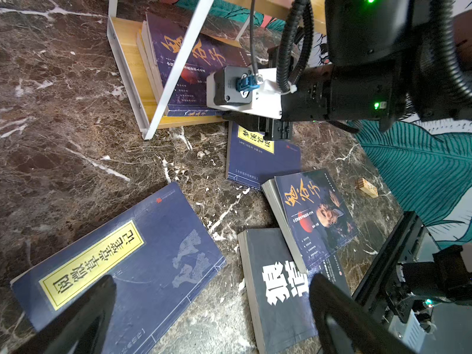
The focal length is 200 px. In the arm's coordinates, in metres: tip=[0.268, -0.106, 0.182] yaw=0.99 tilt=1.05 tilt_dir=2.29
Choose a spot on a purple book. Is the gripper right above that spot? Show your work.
Purple book: pixel (214, 54)
Spot straight below the gripper: (146, 290)
Offset right in the picture ≈ 0.053 m
Offset up in the picture ≈ 0.342 m
Picture right, in the arm's axes = (cos(yaw), sin(yaw)) = (cos(0.99), sin(0.99)) = (0.549, 0.836)
Picture up, in the arm's axes = (-sin(yaw), cos(yaw)) = (-0.836, 0.549)
Move = offset right * picture right + offset up * picture up = 0.053 * (0.549, 0.836) + 0.342 * (-0.836, 0.549) = (-0.257, 0.232) m
Goal = tip + move = (0.268, -0.106) + (-0.257, 0.232) = (0.011, 0.126) m
Distance to move = sqrt((-0.257)^2 + 0.232^2) = 0.346 m
Lined up (within 0.02 m)? 0.346 >= 0.02, so no
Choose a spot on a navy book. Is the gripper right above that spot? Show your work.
Navy book: pixel (259, 160)
Spot straight below the gripper: (146, 290)
Offset right in the picture ≈ 0.187 m
Offset up in the picture ≈ 0.211 m
Picture right, in the arm's axes = (cos(yaw), sin(yaw)) = (cos(0.99), sin(0.99)) = (0.549, 0.836)
Picture up, in the arm's axes = (-sin(yaw), cos(yaw)) = (-0.836, 0.549)
Move = offset right * picture right + offset up * picture up = 0.187 * (0.549, 0.836) + 0.211 * (-0.836, 0.549) = (-0.074, 0.272) m
Goal = tip + move = (0.268, -0.106) + (-0.074, 0.272) = (0.194, 0.166) m
Distance to move = sqrt((-0.074)^2 + 0.272^2) = 0.282 m
Lined up (within 0.02 m)? 0.282 >= 0.02, so no
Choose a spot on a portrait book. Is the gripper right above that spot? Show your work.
Portrait book: pixel (310, 210)
Spot straight below the gripper: (146, 290)
Offset right in the picture ≈ 0.287 m
Offset up in the picture ≈ 0.125 m
Picture right, in the arm's axes = (cos(yaw), sin(yaw)) = (cos(0.99), sin(0.99)) = (0.549, 0.836)
Picture up, in the arm's axes = (-sin(yaw), cos(yaw)) = (-0.836, 0.549)
Move = offset right * picture right + offset up * picture up = 0.287 * (0.549, 0.836) + 0.125 * (-0.836, 0.549) = (0.053, 0.309) m
Goal = tip + move = (0.268, -0.106) + (0.053, 0.309) = (0.321, 0.203) m
Distance to move = sqrt(0.053^2 + 0.309^2) = 0.314 m
Lined up (within 0.02 m)? 0.314 >= 0.02, so no
